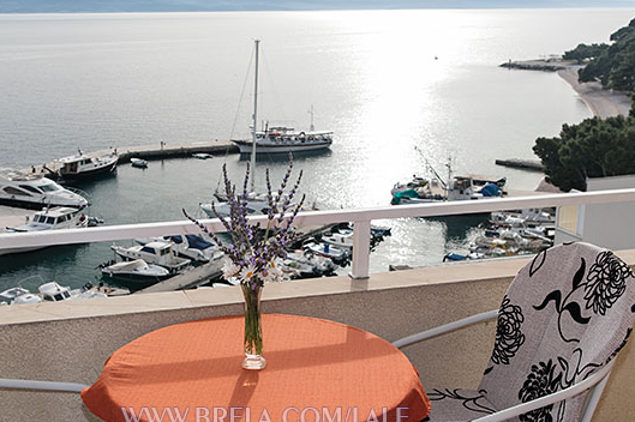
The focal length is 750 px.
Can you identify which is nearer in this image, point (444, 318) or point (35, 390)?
point (35, 390)

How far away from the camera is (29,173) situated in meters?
15.7

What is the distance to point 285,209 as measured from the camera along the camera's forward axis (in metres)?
1.70

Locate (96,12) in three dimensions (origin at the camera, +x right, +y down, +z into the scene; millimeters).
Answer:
(-5617, -5049, 19091)

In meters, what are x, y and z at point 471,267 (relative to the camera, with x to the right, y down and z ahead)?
(0.47, 0.17, 2.32)

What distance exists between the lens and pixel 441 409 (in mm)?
1925

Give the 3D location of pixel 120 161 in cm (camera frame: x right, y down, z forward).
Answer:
(-427, -108, 1620)

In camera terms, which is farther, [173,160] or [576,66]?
[576,66]

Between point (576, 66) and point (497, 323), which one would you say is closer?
point (497, 323)

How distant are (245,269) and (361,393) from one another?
35 centimetres

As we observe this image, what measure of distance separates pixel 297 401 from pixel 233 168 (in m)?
16.3

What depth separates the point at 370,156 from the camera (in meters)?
20.2

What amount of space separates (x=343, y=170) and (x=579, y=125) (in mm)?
6245

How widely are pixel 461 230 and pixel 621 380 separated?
111cm

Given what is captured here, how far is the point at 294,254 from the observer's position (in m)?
1.92

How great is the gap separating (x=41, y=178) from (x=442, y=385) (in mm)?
14018

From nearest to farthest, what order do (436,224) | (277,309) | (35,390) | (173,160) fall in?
(35,390) → (277,309) → (436,224) → (173,160)

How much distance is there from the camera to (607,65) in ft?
68.6

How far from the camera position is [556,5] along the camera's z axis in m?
23.3

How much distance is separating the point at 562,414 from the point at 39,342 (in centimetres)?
126

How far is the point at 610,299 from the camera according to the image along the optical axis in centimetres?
170

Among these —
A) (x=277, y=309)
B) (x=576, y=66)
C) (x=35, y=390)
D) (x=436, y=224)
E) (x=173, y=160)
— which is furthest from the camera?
(x=576, y=66)

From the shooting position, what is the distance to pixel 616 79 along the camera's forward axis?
2091cm
